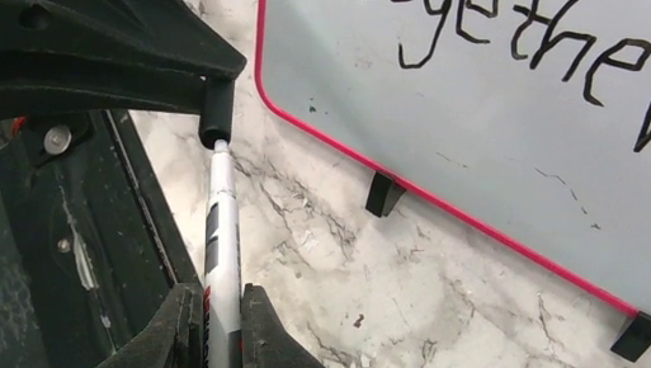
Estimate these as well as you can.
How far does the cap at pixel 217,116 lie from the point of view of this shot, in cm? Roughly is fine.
19 cm
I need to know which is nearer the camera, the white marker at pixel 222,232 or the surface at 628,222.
the white marker at pixel 222,232
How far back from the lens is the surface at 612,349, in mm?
313 mm
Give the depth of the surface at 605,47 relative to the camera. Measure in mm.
257 mm
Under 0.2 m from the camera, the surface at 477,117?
no
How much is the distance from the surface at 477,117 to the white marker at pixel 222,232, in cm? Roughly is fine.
19 cm
